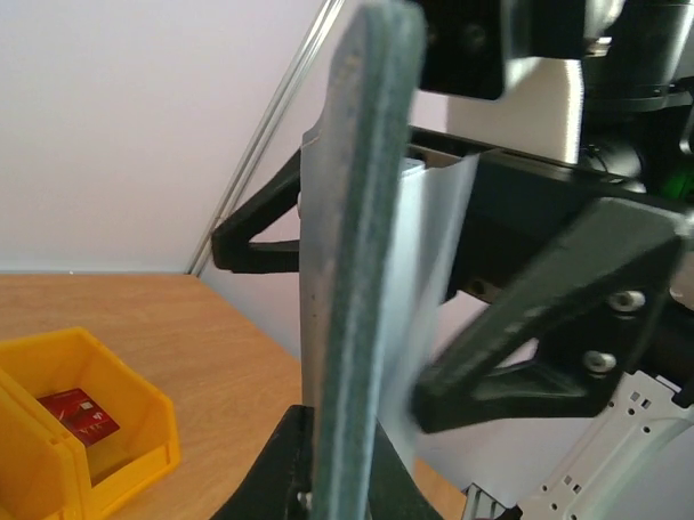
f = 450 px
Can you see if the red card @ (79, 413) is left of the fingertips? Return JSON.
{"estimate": true}
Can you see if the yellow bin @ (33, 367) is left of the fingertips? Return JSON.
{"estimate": true}
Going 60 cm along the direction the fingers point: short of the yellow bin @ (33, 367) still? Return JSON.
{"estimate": false}
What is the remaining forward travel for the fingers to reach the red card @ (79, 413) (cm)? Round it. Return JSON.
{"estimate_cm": 26}
